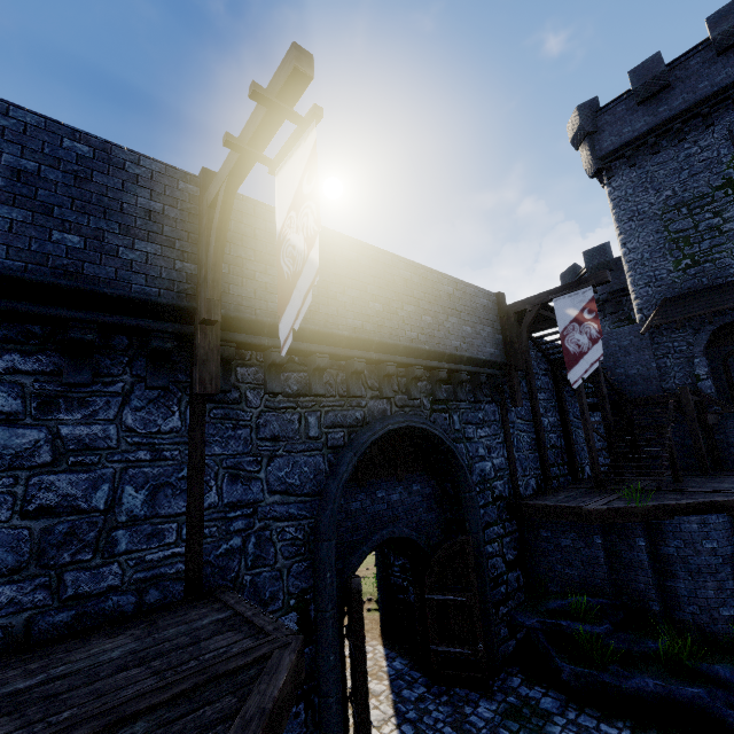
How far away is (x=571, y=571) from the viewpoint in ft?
34.4

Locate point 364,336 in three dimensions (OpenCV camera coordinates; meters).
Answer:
(-0.06, -0.69, 8.31)

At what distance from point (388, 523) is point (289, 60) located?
9.39m

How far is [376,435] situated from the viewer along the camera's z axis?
8367mm

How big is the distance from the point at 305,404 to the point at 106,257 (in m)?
4.14

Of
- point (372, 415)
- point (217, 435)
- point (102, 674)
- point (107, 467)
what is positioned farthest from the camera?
point (372, 415)

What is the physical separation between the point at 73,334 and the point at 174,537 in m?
3.28

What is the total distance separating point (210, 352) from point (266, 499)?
2.84m

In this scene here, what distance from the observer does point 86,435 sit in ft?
17.0

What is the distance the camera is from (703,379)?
52.8 feet

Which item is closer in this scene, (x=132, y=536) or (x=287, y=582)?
(x=132, y=536)

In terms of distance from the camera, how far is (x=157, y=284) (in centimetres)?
573

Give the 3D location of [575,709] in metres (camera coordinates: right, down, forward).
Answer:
(4.48, 7.36, 7.89)

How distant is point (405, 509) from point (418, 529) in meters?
0.72

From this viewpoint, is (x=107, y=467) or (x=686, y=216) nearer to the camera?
(x=107, y=467)

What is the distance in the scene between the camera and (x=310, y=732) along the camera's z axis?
630cm

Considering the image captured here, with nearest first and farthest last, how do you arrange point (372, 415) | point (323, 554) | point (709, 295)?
1. point (323, 554)
2. point (372, 415)
3. point (709, 295)

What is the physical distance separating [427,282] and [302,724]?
389 inches

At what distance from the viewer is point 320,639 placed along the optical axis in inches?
262

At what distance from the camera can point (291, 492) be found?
701 centimetres

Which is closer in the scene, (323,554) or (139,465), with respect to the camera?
(139,465)

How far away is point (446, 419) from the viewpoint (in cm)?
1049

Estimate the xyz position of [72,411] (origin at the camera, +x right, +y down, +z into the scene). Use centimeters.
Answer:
(-411, 62, 513)
